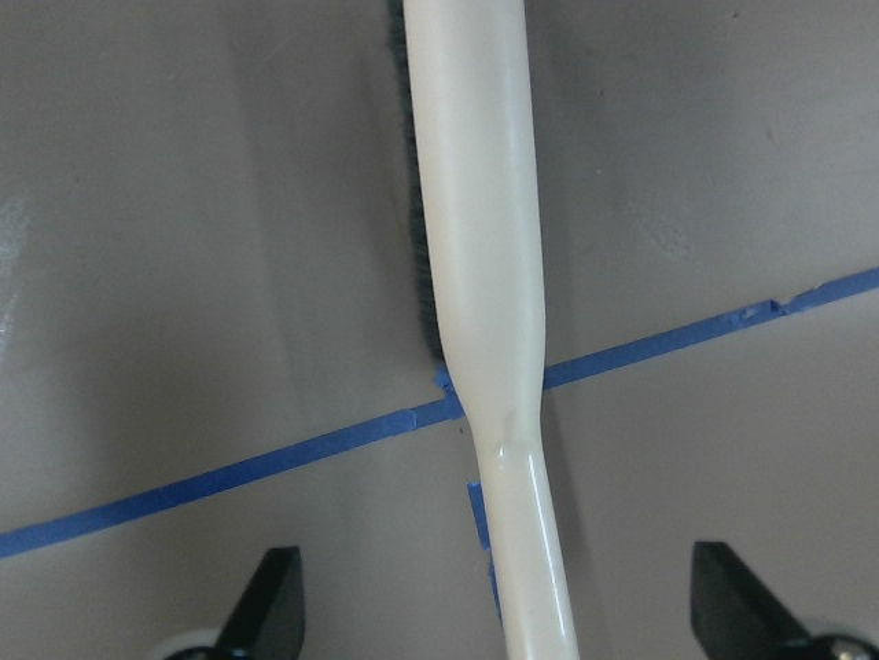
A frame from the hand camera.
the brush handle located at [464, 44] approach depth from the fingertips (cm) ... 4.8
